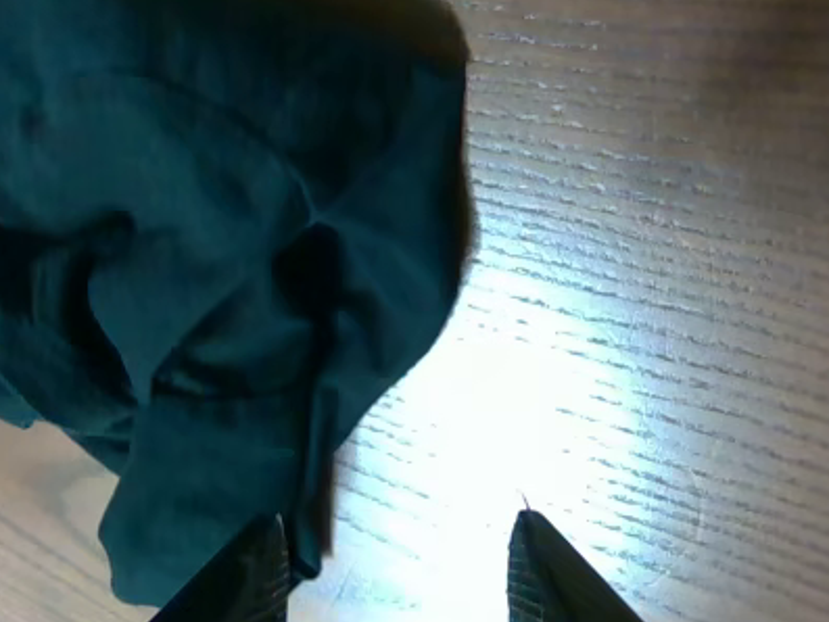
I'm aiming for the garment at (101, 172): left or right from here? Left
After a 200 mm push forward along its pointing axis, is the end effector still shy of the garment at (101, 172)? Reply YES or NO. NO
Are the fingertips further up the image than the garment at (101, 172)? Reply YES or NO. NO
